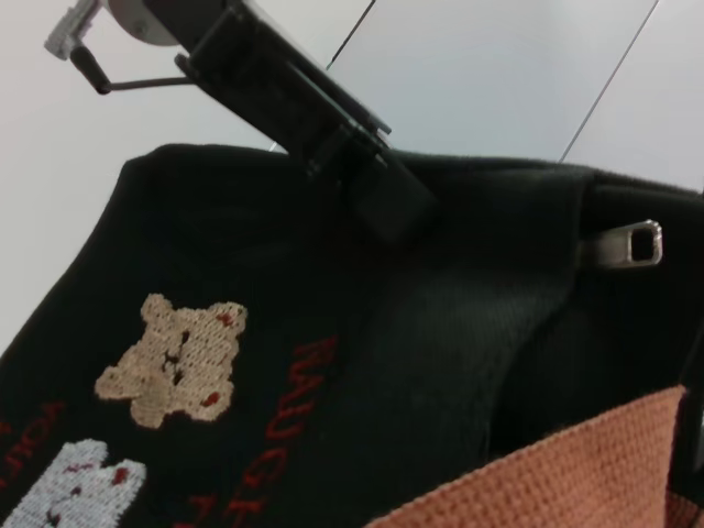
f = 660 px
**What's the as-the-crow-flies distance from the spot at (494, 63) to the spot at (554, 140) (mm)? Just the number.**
127

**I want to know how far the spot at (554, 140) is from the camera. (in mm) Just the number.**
641

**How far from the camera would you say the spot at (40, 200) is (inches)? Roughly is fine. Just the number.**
28

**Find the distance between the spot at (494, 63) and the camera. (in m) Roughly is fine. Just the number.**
0.71

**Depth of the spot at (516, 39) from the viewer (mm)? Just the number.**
715

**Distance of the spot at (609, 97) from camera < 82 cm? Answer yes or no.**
Yes

